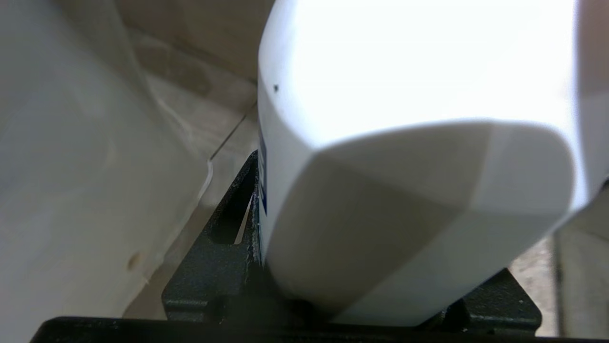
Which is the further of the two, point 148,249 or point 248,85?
point 248,85

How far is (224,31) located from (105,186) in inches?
10.78

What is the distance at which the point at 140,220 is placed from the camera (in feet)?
0.878

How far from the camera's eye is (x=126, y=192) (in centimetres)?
24.2

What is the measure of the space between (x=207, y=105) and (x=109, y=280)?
0.260 meters

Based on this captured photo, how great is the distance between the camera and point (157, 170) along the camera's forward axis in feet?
0.898

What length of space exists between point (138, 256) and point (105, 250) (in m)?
0.043

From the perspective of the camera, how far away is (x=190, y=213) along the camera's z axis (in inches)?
13.45

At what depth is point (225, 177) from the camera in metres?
0.373

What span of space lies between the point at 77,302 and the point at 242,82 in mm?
340

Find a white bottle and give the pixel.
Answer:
(419, 157)

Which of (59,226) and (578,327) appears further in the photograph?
(578,327)

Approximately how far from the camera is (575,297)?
0.895 feet

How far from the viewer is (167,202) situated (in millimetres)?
300

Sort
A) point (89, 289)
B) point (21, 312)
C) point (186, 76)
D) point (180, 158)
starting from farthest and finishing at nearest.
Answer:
point (186, 76)
point (180, 158)
point (89, 289)
point (21, 312)

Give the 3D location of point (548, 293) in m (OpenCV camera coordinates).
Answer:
(0.216, 0.108, 0.265)

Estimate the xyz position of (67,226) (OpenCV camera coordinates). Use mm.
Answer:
(-155, 36, 198)

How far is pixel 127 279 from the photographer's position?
0.271 metres
